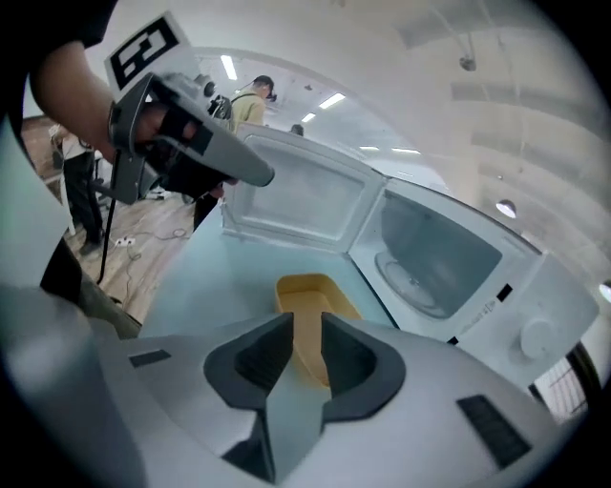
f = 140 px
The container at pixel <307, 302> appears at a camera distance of twenty-four centimetres.
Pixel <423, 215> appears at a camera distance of forty-one centimetres.
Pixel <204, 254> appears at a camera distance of twenty-six centimetres.
